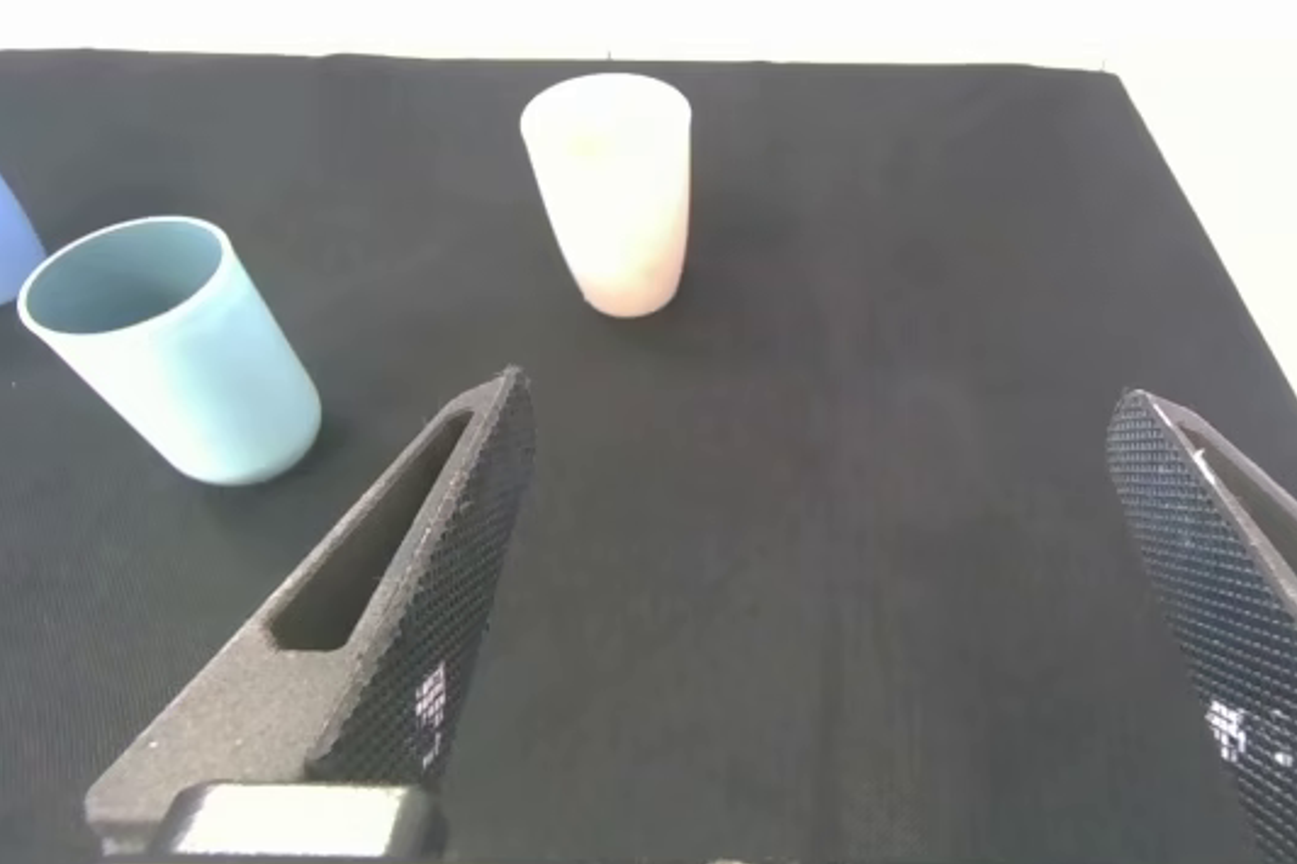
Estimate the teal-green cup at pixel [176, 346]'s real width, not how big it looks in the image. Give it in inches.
Maybe 2.9 in.
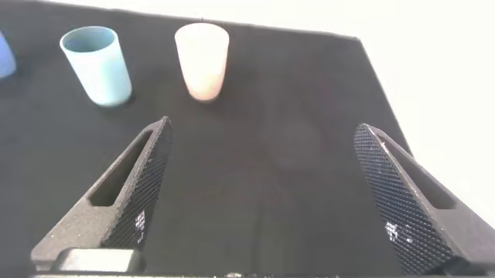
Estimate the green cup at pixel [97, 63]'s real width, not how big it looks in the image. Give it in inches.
Maybe 2.7 in.
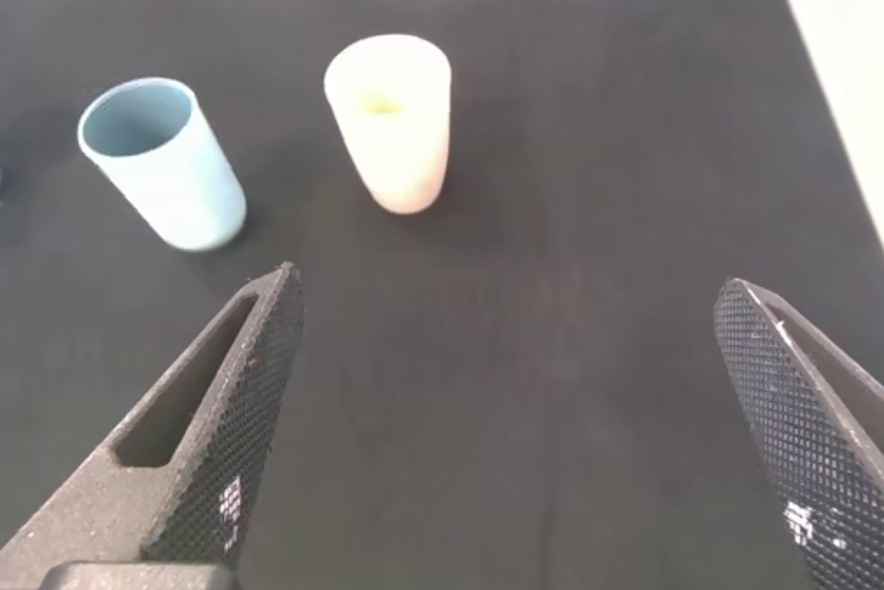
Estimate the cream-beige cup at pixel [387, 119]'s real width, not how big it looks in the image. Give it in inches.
Maybe 2.8 in.
